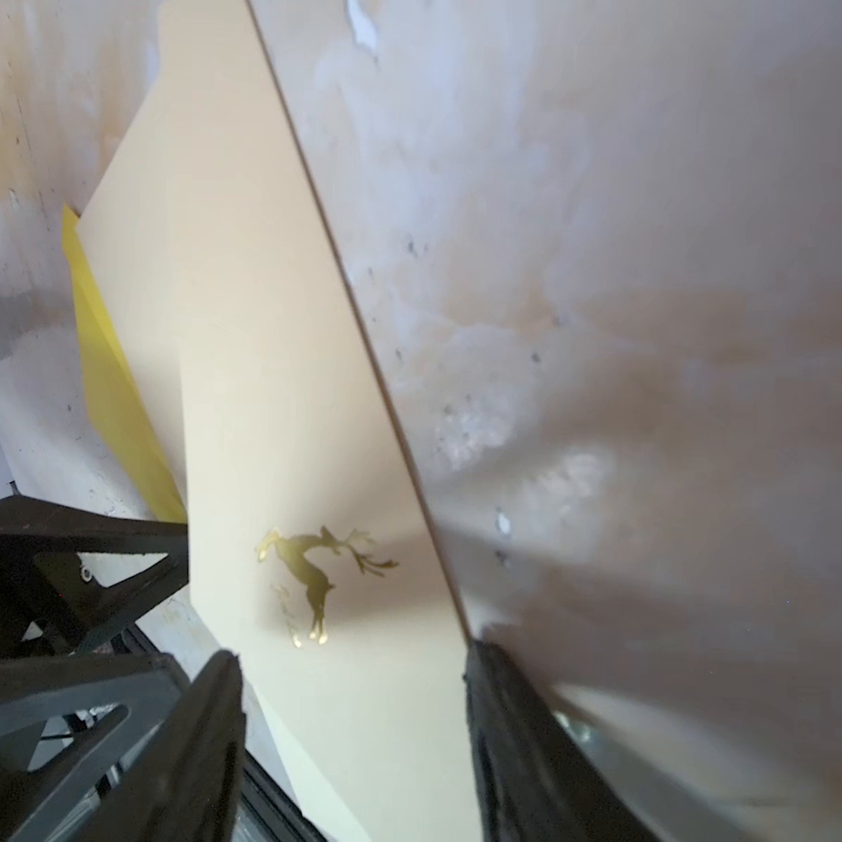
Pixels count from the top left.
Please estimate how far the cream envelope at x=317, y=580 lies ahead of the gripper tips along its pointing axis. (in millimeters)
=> ~34 mm.
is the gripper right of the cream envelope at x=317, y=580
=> Yes.
